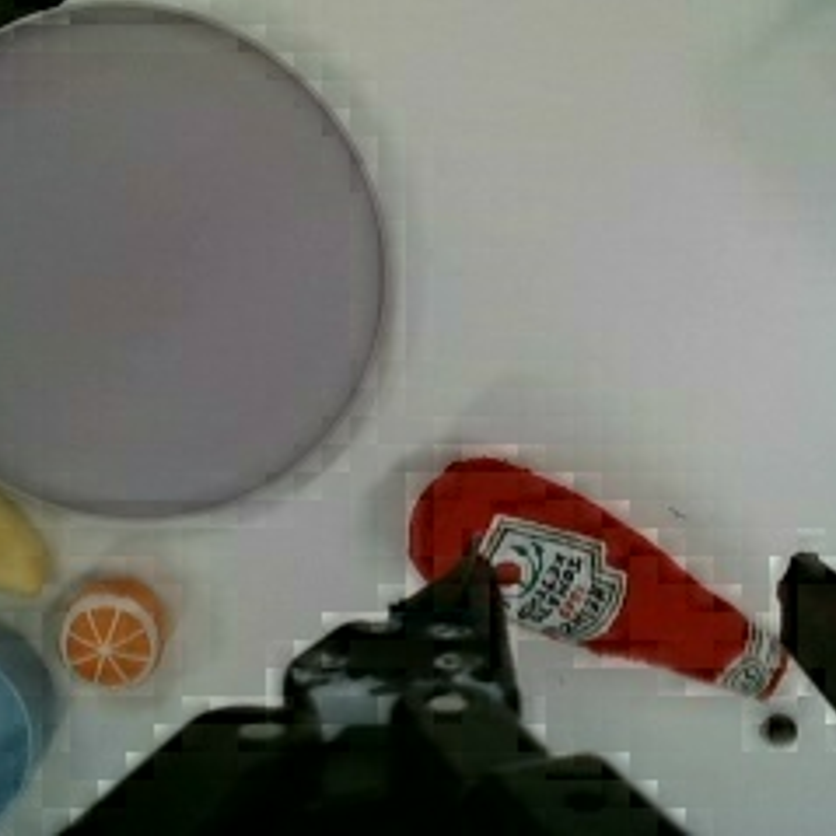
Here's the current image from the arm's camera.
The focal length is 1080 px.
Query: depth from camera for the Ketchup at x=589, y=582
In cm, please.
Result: 50.8 cm
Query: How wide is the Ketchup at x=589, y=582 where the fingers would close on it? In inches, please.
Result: 2.4 in
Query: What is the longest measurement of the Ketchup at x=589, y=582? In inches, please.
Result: 7.8 in
